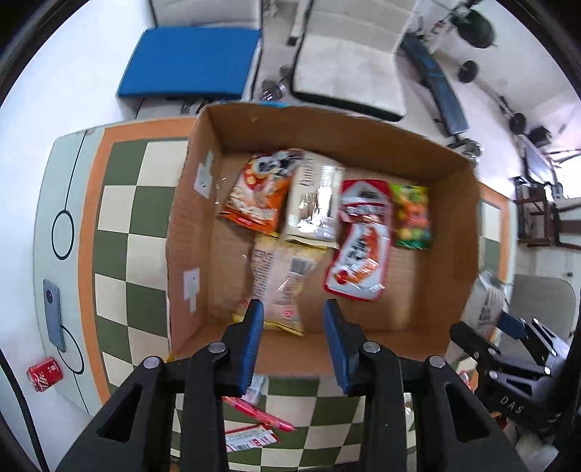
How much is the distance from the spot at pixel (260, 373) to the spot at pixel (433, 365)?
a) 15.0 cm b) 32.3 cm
a) 15.0 cm
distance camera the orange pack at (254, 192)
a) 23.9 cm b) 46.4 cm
a) 23.9 cm
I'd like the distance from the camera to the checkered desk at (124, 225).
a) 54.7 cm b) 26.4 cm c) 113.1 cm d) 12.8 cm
b) 26.4 cm
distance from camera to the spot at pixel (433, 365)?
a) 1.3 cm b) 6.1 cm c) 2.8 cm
b) 6.1 cm
